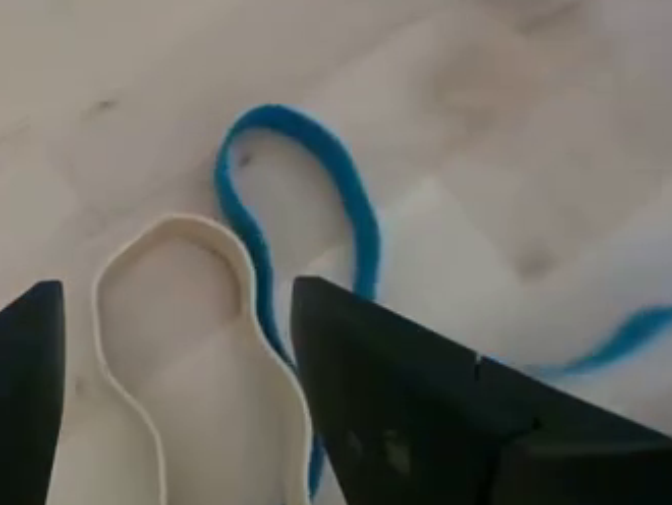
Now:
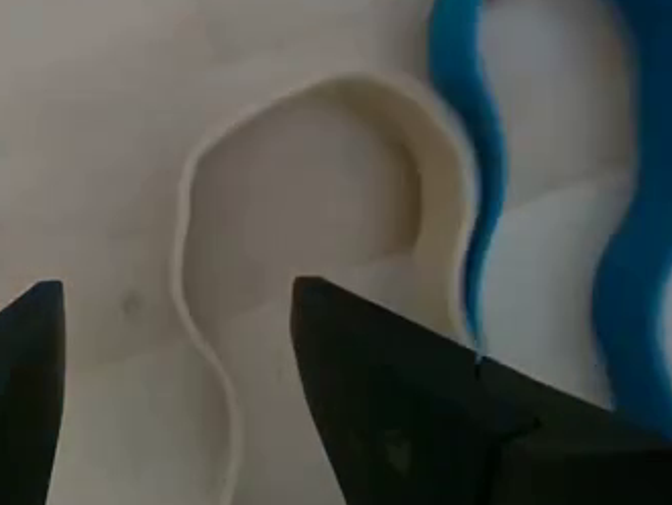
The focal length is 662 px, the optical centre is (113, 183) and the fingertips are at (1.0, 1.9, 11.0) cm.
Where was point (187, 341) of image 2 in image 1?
[119, 400]
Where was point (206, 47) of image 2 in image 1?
[87, 224]
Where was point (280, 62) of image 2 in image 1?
[132, 221]
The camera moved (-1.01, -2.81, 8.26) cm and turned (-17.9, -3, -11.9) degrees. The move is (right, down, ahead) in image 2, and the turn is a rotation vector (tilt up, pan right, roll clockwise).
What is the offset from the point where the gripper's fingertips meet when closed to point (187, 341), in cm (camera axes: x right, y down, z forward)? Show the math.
Same point in image 1: (119, 400)
Lens distortion: small
Without the rotation = (119, 400) rotated by (17.9, 3, 11.9) degrees = (131, 188)
Shift in y = 188 − 341 = -153 px
Pixels from centre = 188 − 183 = 5 px
Depth = (focal length × move down − pixels from centre × move ahead) / shift = (662 × (-2.81) − 5 × 8.26) / (-153) = (-1860.22 − 41.3) / (-153) = -1901.52 / (-153) = 12.4 cm
Right of the camera = (x − centre x) × depth / focal length = (187 − 113) × 12.4 / 662 = 1.4 cm
Down from the camera = (y − centre y) × depth / focal length = (341 − 183) × 12.4 / 662 = 3.0 cm
From the fingertips = (right, down, depth) − fingertips = (1.4, 3.0, 12.4) − (1.0, 1.9, 11.0) = (0.4, 1.1, 1.4) cm
Between the fingers? maybe
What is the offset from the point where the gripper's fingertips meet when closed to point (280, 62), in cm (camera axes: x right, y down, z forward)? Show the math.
Same point in image 1: (132, 221)
Lens distortion: small
Without the rotation = (132, 221) rotated by (17.9, 3, 11.9) degrees = (181, 19)
Shift in x = 181 − 280 = -99 px
Pixels from centre = 181 − 113 = 68 px
Depth = (focal length × move right − pixels from centre × move ahead) / shift = (662 × (-1.01) − 68 × 8.26) / (-99) = (-668.62 − 561.68) / (-99) = -1230.3 / (-99) = 12.4 cm
Right of the camera = (x − centre x) × depth / focal length = (280 − 113) × 12.4 / 662 = 3.1 cm
Down from the camera = (y − centre y) × depth / focal length = (62 − 183) × 12.4 / 662 = -2.3 cm
From the fingertips = (right, down, depth) − fingertips = (3.1, -2.3, 12.4) − (1.0, 1.9, 11.0) = (2.1, -4.2, 1.4) cm
Between the fingers? no
